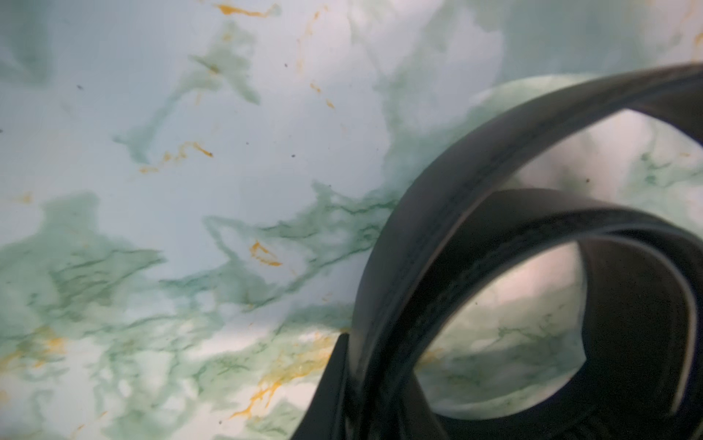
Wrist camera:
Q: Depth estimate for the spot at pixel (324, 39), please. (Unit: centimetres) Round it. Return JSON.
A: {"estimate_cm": 7}
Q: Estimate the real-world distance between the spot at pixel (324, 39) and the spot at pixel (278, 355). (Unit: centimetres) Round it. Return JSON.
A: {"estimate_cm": 11}
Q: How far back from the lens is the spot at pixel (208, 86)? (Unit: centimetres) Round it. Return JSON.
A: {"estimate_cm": 7}
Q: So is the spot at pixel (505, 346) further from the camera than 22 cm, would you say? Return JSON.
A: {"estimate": false}
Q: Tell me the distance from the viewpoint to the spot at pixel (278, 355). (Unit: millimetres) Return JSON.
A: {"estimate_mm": 102}
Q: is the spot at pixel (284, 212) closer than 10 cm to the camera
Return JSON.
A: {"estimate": true}
